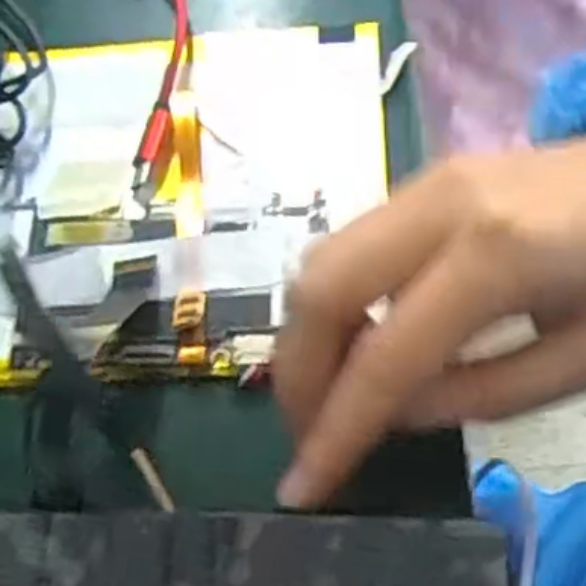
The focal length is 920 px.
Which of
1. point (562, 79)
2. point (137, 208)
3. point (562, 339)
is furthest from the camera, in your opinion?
point (137, 208)

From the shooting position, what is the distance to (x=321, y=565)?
208mm

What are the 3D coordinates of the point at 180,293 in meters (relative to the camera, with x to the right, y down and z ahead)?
(-0.033, 0.000, 0.269)

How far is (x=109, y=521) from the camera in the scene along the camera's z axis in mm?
217

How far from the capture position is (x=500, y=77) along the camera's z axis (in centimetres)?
67.6

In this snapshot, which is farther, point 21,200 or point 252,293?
point 21,200

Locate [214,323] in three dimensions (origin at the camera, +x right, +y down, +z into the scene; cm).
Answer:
(-2.2, 0.9, 26.4)

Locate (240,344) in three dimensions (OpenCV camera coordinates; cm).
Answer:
(-1.5, 1.5, 26.0)

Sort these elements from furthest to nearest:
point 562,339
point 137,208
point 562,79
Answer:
point 137,208
point 562,79
point 562,339

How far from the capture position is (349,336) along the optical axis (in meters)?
0.21

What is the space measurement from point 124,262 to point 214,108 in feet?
0.21

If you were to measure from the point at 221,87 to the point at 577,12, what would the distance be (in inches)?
15.84

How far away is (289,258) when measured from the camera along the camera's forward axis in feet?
0.89

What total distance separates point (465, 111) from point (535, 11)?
112mm

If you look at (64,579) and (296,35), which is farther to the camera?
(296,35)

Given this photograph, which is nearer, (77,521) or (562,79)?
(77,521)

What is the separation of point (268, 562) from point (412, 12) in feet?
1.70

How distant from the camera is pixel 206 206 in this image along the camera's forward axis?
0.28 meters

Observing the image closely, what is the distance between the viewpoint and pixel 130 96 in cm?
30.8

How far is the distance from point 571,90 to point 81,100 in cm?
15.8

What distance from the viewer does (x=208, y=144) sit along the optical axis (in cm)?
29.7

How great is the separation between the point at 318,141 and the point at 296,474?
12.0 centimetres

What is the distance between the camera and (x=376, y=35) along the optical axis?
1.024 ft
